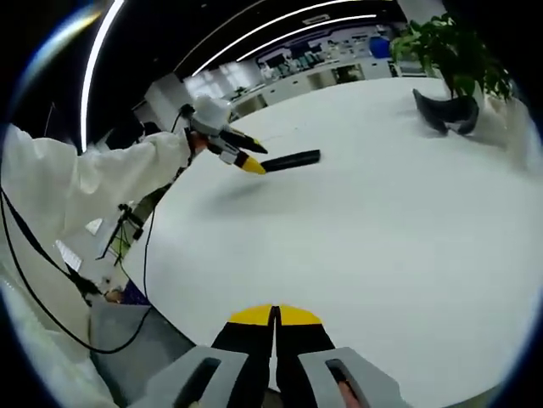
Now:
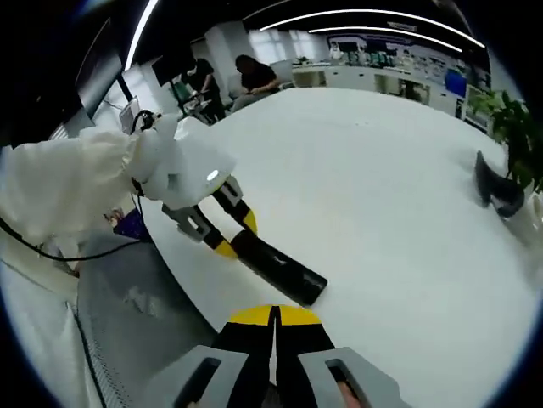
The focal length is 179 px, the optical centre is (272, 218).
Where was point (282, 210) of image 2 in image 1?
[250, 230]
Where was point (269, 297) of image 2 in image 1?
hidden
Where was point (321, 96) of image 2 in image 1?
[262, 116]
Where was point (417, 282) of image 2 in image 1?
[405, 237]
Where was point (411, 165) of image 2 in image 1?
[357, 137]
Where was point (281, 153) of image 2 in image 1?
[237, 182]
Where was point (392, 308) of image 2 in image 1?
[389, 274]
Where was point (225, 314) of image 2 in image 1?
hidden
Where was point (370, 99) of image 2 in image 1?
[306, 99]
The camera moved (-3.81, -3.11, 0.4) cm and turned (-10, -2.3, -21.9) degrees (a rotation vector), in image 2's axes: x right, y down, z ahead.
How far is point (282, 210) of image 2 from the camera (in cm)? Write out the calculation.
In image 1: (250, 230)
Lens distortion: small
Corrected for the turn = (250, 230) rotated by (10, 2.3, 21.9) degrees = (260, 192)
Disparity in x = 260 − 282 = -22 px
Pixels from centre = 260 − 272 = -12 px
Depth = (focal length × move right − pixels from centre × move ahead) / disparity = (179 × (-3.81) − (-12) × 0.4) / (-22) = (-681.99 − (-4.8)) / (-22) = -677.19 / (-22) = 30.8 cm
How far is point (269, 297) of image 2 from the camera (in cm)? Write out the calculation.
In image 1: hidden, so can't triangulate
Estimated depth ≈ 21.3 cm
